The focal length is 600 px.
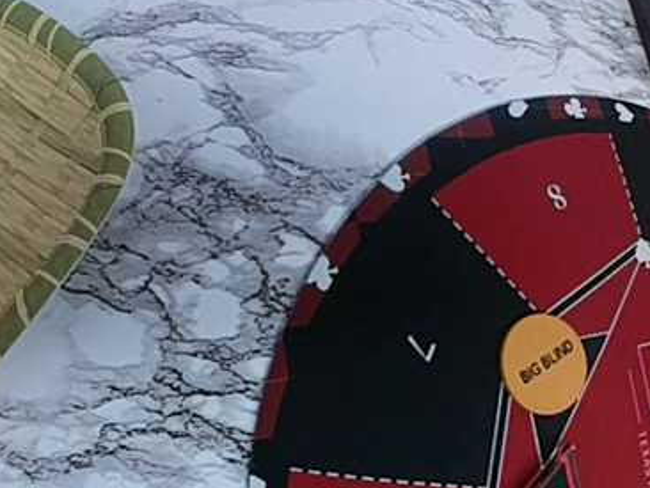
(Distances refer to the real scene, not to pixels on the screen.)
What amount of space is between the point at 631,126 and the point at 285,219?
228mm

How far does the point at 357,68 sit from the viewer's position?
299 mm

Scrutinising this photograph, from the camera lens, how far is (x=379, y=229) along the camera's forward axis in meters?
0.271

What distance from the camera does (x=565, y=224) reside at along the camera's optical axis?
29.7cm

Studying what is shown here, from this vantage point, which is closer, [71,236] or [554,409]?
[71,236]

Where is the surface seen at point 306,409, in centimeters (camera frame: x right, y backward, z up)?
(-0.8, -23.7, -6.6)

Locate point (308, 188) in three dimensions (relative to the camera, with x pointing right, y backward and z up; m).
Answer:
(-0.008, -0.270, 0.025)

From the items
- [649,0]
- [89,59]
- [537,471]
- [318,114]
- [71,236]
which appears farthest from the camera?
[649,0]

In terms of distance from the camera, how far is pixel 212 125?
0.886 ft

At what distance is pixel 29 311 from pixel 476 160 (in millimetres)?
218

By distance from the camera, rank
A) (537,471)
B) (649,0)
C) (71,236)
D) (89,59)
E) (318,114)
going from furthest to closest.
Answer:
1. (649,0)
2. (318,114)
3. (537,471)
4. (89,59)
5. (71,236)

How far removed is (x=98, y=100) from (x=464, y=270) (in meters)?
0.178

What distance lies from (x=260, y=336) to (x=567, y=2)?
0.985 feet

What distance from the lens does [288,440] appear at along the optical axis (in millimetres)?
231

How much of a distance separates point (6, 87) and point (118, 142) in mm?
70

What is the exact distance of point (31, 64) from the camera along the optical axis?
23.3 cm

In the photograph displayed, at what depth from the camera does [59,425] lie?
0.214 meters

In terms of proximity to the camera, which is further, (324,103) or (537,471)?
(324,103)

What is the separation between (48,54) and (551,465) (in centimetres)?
28.9

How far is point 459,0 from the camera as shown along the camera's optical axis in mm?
334

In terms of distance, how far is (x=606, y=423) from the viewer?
0.266 metres

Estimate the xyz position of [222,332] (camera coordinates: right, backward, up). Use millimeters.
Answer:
(-42, -241, -35)
